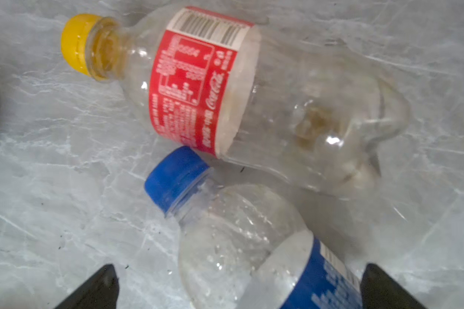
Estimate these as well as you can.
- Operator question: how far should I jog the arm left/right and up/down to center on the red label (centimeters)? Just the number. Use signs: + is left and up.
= (+1.7, +6.8)
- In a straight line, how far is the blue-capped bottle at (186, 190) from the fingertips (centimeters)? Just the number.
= 4.0
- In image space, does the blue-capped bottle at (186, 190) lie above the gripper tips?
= yes
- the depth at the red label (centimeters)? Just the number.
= 9.6
